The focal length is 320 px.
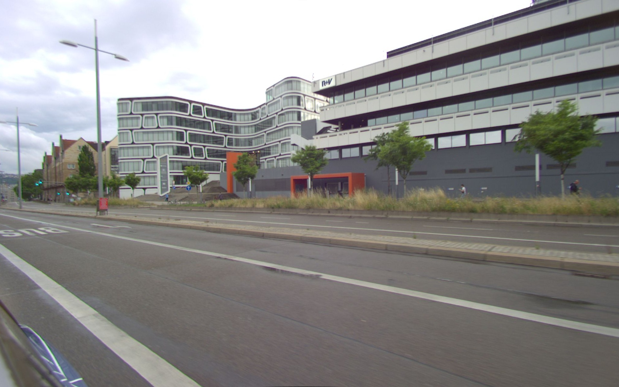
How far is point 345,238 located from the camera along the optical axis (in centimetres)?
911

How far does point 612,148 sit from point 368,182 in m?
25.3

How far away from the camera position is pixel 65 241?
35.9ft

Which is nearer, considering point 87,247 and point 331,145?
point 87,247

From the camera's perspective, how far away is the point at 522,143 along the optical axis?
111 feet

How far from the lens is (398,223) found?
16672mm

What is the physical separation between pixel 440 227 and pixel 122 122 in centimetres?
8437

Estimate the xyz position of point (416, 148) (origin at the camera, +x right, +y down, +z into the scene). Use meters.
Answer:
(7.77, -2.99, 22.41)

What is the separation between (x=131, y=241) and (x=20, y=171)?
5174 cm

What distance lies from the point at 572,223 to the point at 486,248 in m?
11.1

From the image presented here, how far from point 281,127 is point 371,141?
38313mm

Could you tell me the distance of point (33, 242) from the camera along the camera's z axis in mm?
10872

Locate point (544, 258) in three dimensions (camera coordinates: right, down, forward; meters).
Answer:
(4.59, 1.22, 6.16)

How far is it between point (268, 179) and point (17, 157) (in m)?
37.7

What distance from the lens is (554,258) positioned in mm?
6055

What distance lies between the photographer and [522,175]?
111 feet

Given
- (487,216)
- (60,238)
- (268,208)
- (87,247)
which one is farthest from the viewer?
(268,208)

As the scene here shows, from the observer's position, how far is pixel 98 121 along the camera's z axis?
80.4ft

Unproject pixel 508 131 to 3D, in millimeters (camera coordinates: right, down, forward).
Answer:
(22068, -6422, 34778)

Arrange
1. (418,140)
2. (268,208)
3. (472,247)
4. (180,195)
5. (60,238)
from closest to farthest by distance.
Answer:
(472,247)
(60,238)
(418,140)
(268,208)
(180,195)

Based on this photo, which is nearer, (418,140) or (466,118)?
(418,140)

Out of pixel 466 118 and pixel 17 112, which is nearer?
pixel 466 118

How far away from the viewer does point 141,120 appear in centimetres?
7893
